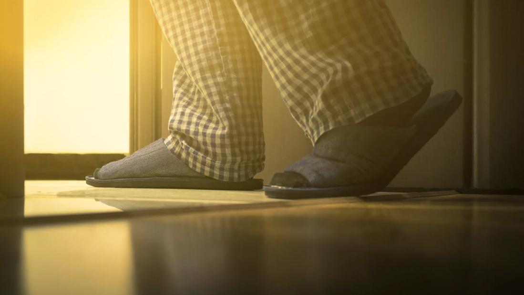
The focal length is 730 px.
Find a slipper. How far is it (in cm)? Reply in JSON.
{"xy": [399, 161], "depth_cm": 91.9}
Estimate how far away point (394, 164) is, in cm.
91.7
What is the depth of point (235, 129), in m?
1.137
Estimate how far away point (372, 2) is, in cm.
92.2
